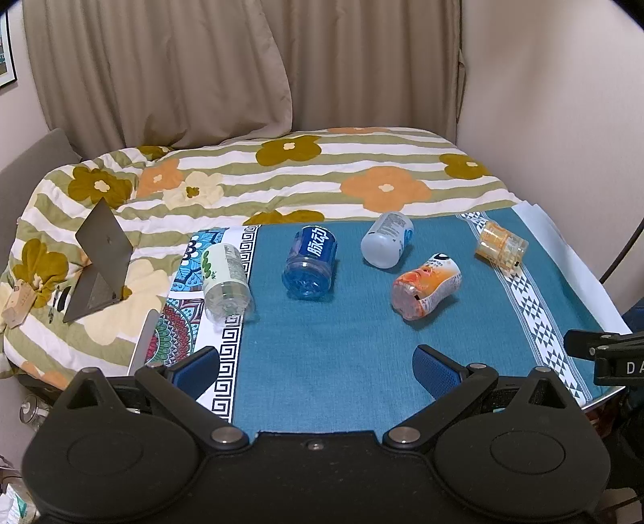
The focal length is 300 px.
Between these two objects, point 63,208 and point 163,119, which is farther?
point 163,119

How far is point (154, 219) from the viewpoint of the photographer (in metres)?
0.907

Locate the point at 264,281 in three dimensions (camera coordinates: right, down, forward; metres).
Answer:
(-0.075, 0.002, 0.441)

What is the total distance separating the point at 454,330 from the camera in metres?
0.363

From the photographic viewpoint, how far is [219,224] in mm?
867

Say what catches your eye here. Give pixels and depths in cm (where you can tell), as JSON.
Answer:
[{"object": "flowered quilt", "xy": [322, 177], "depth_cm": 99.2}, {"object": "clear orange-yellow cup", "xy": [501, 248]}, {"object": "orange-label cup", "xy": [427, 286], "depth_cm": 34.3}, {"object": "teal cloth", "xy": [330, 355], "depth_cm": 35.5}, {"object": "clear green-label cup", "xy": [226, 278]}, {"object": "blue cup", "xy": [310, 262], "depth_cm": 37.7}]

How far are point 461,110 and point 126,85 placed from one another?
1.705 m

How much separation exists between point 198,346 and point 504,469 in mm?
383

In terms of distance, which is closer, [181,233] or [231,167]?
[181,233]

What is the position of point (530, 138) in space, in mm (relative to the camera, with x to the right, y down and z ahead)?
(816, -539, 827)

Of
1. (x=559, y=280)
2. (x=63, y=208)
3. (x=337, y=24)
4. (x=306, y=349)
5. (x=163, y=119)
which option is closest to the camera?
(x=306, y=349)

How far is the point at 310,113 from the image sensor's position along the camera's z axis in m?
1.355

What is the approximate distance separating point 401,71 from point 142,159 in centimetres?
137.4

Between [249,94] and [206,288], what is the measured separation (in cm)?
120.8

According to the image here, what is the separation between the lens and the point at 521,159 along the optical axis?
0.919 meters

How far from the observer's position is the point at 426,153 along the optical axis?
1106 mm

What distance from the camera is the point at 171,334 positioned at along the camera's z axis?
1.246 ft

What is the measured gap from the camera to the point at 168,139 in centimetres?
138.0
